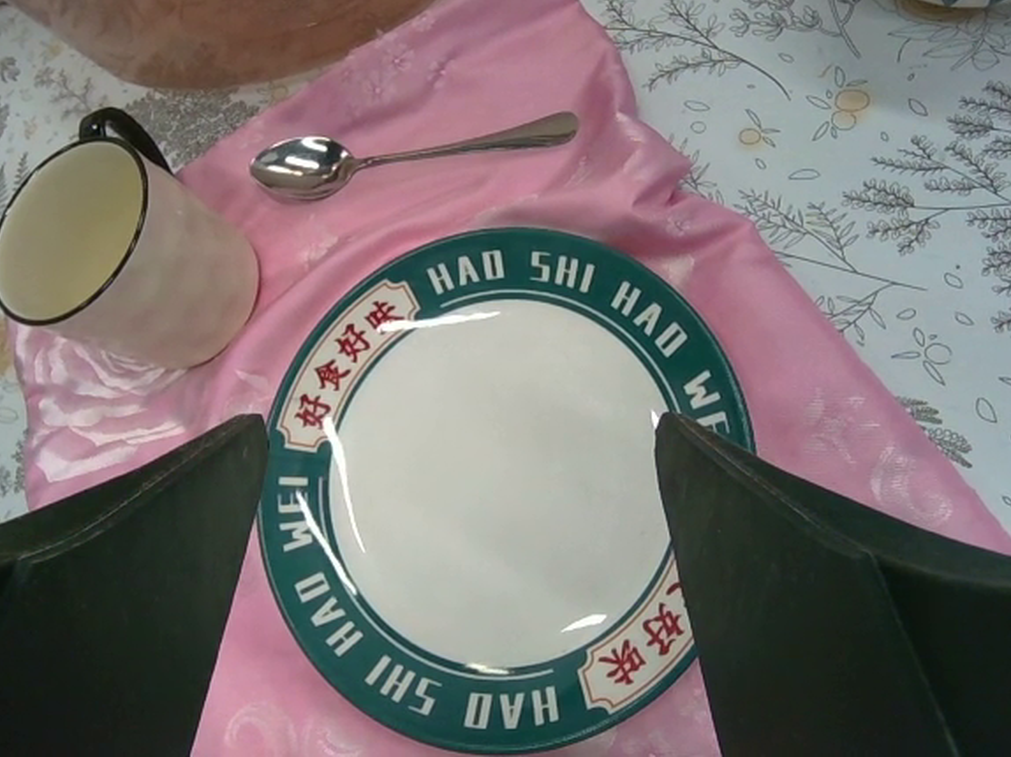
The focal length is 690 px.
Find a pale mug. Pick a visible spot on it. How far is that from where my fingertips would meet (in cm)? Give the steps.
Where the fingertips would meet: at (459, 431), depth ≈ 14.9 cm
Pale mug: at (74, 263), depth ≈ 31.3 cm
Ahead = object depth - fingertip depth = 31.3 - 14.9 = 16.4 cm
Right of the fingertips ≈ -17.7 cm
Down from the fingertips ≈ -5.5 cm
Total distance = √(ahead² + right² + down²) = √(16.4² + (-17.7)² + (-5.5)²) = 24.7 cm
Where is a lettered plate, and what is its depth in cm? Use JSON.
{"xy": [471, 564], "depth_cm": 27.1}
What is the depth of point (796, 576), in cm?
8.5
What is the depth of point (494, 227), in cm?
29.8
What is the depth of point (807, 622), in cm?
8.2
